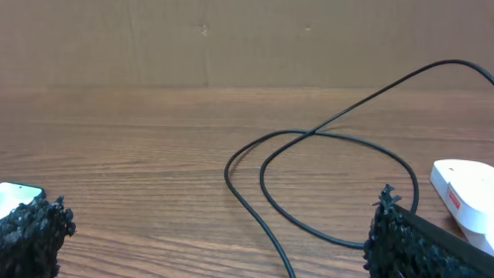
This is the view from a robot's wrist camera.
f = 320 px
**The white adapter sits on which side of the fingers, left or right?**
Right

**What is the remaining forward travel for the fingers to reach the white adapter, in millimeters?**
127 mm

